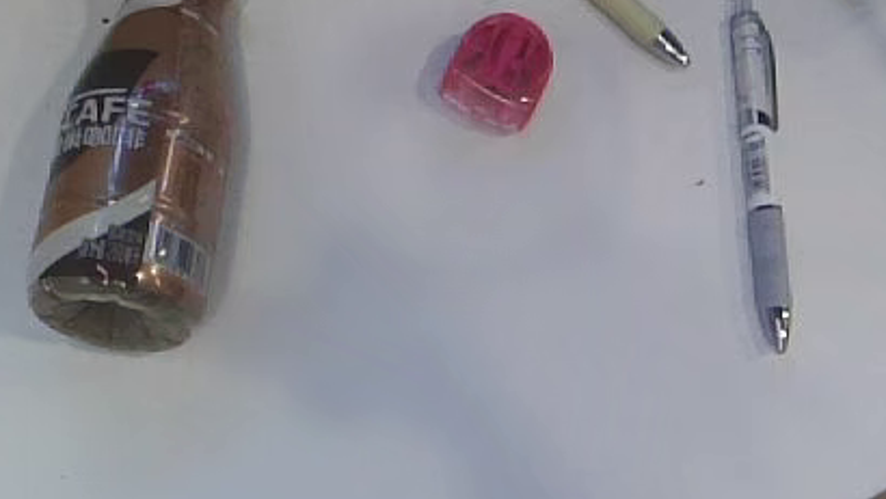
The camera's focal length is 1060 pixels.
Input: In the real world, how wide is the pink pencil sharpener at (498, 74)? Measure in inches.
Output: 1.4 in wide.
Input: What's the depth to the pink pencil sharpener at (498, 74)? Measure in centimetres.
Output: It's roughly 39.6 cm from the lens.
